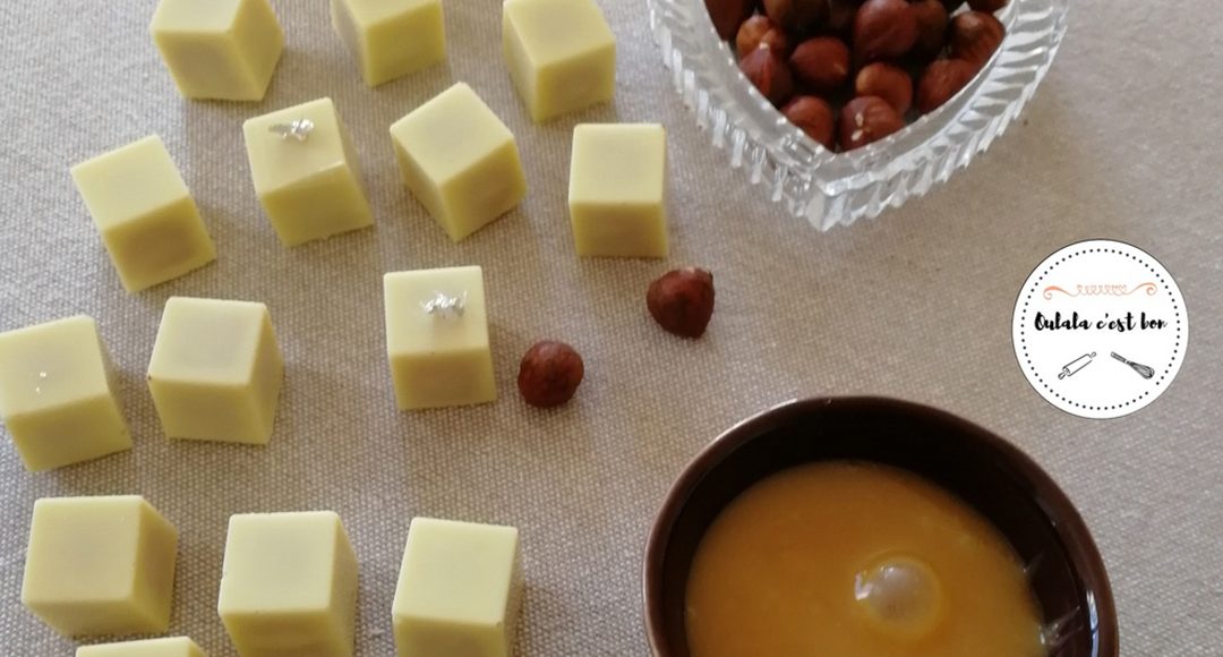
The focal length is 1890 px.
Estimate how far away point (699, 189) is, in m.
0.374
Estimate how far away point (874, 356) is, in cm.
35.7
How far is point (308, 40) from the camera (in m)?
0.393
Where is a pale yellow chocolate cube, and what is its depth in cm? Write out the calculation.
Location: (459, 161)
Edge pixels: (428, 102), (490, 222)
Apparent span = √((490 - 428)² + (222 - 102)²) = 135 px
Real span ≈ 2.6 cm
Distance from the camera = focal length × real span / apparent span = 1890 × 2.6 / 135 = 36.4 cm
